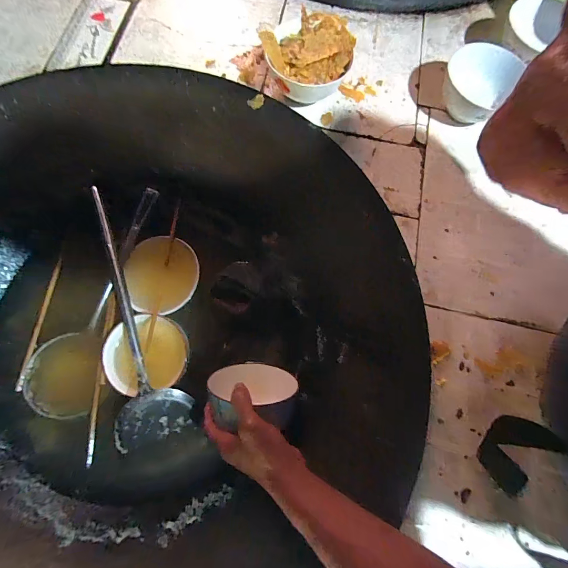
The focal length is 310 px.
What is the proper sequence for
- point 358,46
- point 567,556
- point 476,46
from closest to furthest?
point 567,556, point 476,46, point 358,46

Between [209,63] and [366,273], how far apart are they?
424mm

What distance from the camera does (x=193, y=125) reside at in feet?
1.627

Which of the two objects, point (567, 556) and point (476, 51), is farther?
point (476, 51)

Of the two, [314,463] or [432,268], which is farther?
[432,268]

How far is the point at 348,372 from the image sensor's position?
45.1 centimetres

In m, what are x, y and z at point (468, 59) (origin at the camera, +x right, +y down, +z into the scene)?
(0.275, -0.335, 0.451)

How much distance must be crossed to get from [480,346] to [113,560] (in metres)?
0.535

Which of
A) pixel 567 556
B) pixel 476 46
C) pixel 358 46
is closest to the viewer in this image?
pixel 567 556

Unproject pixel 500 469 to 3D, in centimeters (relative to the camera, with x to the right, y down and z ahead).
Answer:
(25.1, 21.4, 37.4)

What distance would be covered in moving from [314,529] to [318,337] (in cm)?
24.3

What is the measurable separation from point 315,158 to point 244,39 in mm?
250

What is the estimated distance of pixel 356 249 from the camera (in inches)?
19.61

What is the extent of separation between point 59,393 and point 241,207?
0.416m

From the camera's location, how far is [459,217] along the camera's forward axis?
45.5 centimetres

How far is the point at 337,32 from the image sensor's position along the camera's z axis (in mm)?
432

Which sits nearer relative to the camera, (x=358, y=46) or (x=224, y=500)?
(x=224, y=500)

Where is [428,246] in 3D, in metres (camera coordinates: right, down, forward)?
(0.205, -0.054, 0.443)

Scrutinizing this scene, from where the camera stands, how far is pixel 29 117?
17.88 inches

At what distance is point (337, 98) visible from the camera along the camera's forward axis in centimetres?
48.7

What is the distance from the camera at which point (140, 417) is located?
17.89 inches

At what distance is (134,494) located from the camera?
1.490ft

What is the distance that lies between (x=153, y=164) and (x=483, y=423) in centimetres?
62.2
